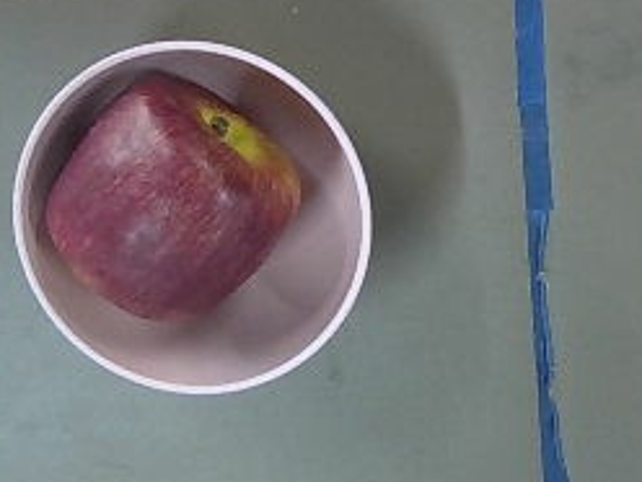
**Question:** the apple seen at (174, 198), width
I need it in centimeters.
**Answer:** About 7.0 cm across.

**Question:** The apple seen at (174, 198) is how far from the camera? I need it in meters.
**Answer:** Around 0.379 m.

